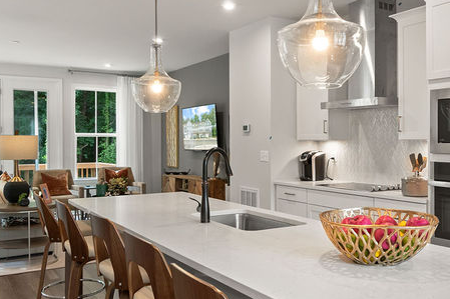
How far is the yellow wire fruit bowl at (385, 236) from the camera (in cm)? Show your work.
Endpoints: (319, 221), (437, 225)
Actual span ≈ 37.8 cm
Apparent span = sqrt((437 - 319)^2 + (225 - 221)^2) = 118 px
Focal length ≈ 510 px
Distance from the camera = focal length * actual span / apparent span = 510 * 37.8 / 118 = 163.4 cm
